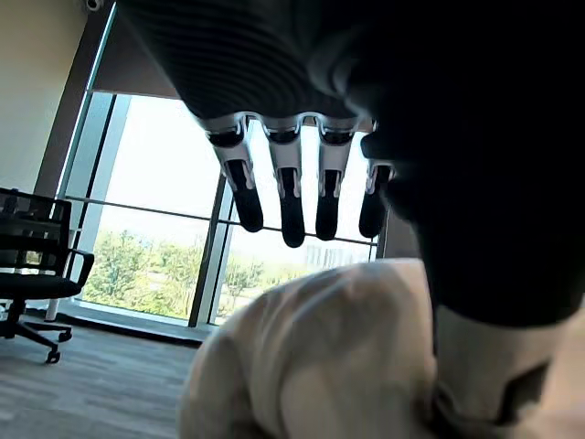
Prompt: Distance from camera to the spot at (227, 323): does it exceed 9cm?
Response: Yes.

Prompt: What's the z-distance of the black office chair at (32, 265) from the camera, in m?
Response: Roughly 1.630m.

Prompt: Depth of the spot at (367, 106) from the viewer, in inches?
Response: Roughly 2.5in.

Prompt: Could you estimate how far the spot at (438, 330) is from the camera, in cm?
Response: Roughly 8.9cm.

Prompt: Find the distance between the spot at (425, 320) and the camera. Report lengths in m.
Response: Roughly 0.119m.

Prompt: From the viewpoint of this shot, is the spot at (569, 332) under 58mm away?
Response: No.

